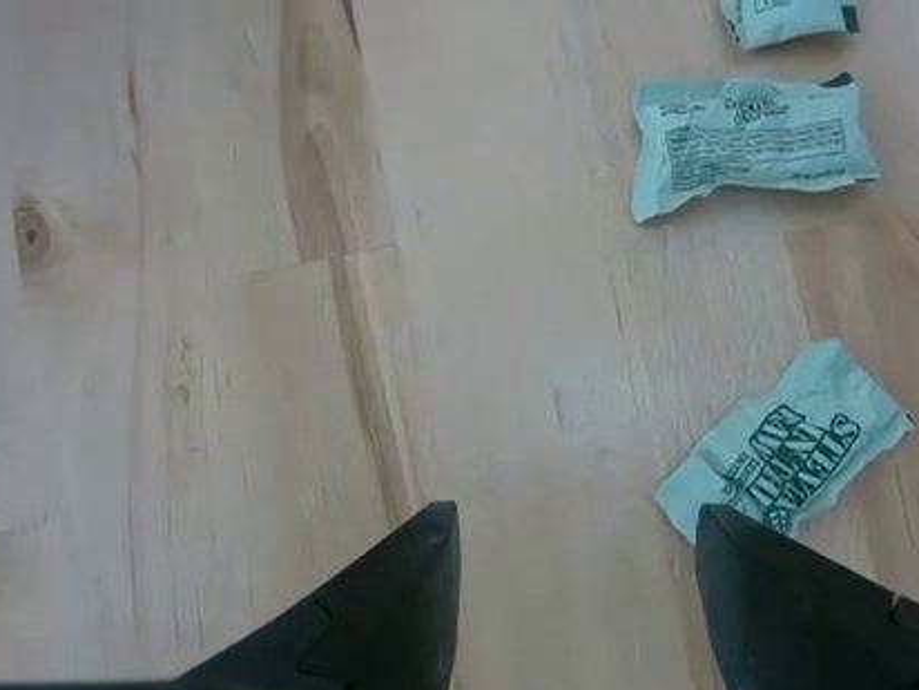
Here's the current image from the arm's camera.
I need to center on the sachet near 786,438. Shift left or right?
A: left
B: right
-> B
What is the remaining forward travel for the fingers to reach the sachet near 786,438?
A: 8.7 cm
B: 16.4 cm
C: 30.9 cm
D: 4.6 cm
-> D
